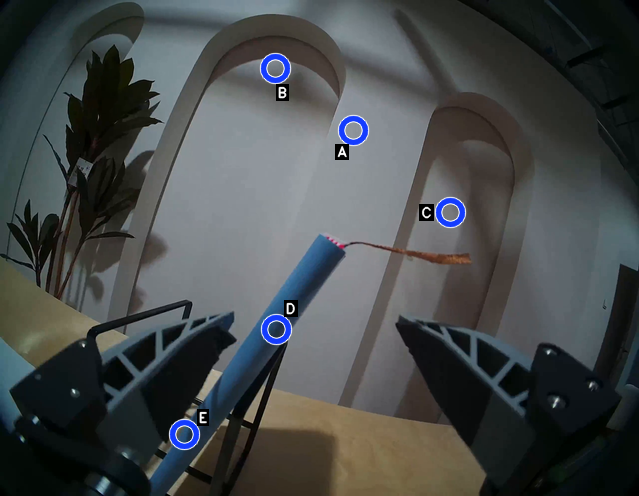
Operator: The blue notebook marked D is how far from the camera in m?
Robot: 0.10
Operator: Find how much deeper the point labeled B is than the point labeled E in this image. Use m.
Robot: 1.23
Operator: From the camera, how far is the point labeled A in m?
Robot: 1.20
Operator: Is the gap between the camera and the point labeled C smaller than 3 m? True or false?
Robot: True
